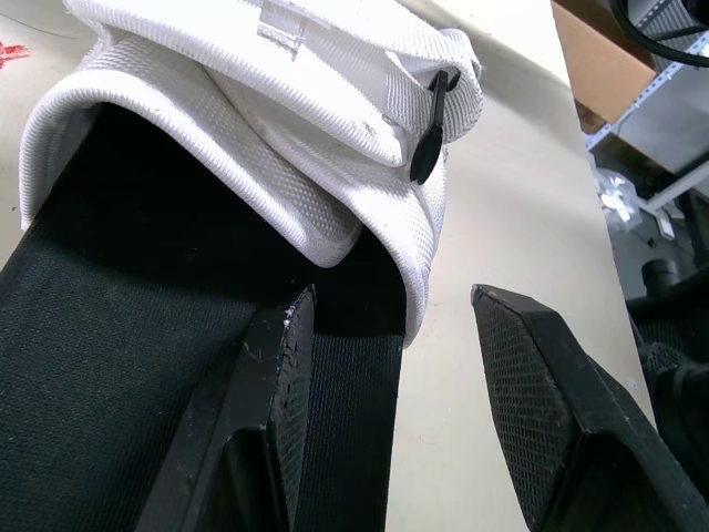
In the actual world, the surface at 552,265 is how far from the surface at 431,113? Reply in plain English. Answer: Somewhere around 0.130 metres.
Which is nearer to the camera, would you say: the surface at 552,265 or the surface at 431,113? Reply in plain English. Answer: Closer: the surface at 431,113
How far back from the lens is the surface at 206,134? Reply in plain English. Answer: About 0.077 metres from the camera.
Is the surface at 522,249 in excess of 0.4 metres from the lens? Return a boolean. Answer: False
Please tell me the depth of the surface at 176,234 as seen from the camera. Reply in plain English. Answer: The surface at 176,234 sits about 0.094 metres away.
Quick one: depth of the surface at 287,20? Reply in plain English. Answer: About 0.077 metres from the camera.
